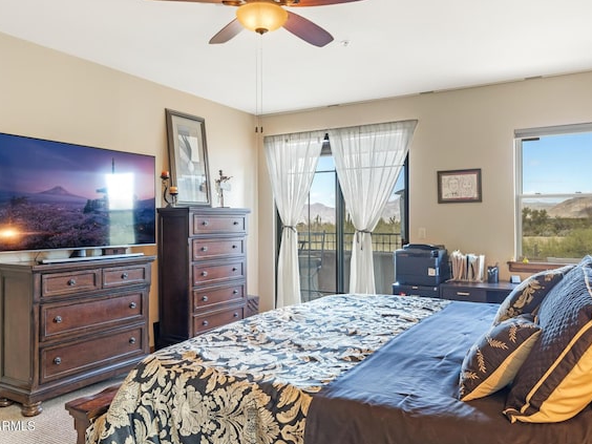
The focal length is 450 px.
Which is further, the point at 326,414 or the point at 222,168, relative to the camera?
the point at 222,168

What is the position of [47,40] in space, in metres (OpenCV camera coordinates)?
(-1.87, -1.37, 3.41)

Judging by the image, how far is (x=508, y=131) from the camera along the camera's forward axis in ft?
14.4

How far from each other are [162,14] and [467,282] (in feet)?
11.0

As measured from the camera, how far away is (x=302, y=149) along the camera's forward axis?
218 inches

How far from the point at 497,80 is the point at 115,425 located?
14.1 feet

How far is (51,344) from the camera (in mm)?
3082

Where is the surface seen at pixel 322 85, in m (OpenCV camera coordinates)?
(0.27, -1.37, 4.56)

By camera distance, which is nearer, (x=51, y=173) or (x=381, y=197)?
(x=51, y=173)

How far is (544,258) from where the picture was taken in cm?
432

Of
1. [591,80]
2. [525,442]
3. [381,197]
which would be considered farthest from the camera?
[381,197]

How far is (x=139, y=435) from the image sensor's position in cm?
170

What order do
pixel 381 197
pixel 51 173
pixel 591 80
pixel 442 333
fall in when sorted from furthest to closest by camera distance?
pixel 381 197 > pixel 591 80 > pixel 51 173 > pixel 442 333

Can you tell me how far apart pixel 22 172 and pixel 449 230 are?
384 centimetres

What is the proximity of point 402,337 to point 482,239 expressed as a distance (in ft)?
9.04

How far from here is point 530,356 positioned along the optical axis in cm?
141

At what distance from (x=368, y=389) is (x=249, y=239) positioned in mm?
4289

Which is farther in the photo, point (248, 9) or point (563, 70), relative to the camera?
point (563, 70)

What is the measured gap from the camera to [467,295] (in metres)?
4.02

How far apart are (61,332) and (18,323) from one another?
0.29m

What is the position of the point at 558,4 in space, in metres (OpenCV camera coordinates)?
(1.65, -1.37, 2.85)

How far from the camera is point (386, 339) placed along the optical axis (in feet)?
6.95

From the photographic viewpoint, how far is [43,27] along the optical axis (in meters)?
3.19
